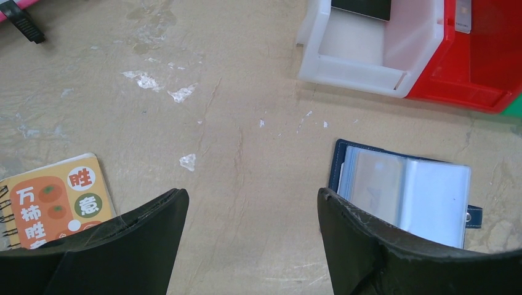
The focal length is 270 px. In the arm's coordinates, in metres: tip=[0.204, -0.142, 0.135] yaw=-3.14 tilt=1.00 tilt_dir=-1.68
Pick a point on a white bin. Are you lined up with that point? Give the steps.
White bin: pixel (367, 53)
Going straight down, the gripper lands at: (235, 194)
Error right in the picture ~ 0.150 m
Error up in the picture ~ 0.163 m
Picture right, in the arm's axes = (cos(yaw), sin(yaw)) = (cos(-3.14), sin(-3.14)) = (-1.000, -0.002)
Picture up, in the arm's axes = (-sin(yaw), cos(yaw)) = (0.002, -1.000)
Move = error right * picture right + error up * picture up = 0.150 * (-1.000, -0.002) + 0.163 * (0.002, -1.000) = (-0.150, -0.163) m
Target = tip + move = (0.204, -0.142) + (-0.150, -0.163) = (0.054, -0.305) m
Length of the move = sqrt((-0.150)**2 + (-0.163)**2) = 0.222 m
Lined up (within 0.02 m)? 0.222 >= 0.02, so no
